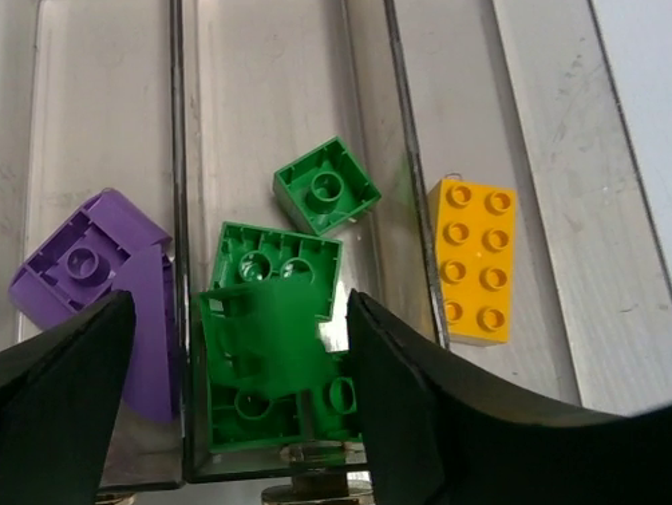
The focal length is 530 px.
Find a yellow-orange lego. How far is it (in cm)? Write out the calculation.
Position in the image: (473, 259)
Endpoints: (465, 343), (474, 183)
Span in the image = √((474 - 465)² + (343 - 183)²) = 160 px
Actual span ≈ 6.5 cm
Distance = focal length × actual span / span in the image = 530 × 6.5 / 160 = 21.5 cm
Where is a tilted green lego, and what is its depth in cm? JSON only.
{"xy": [275, 332], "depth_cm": 16.8}
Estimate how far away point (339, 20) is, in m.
0.26
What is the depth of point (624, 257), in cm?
18.7
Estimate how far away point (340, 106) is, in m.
0.25
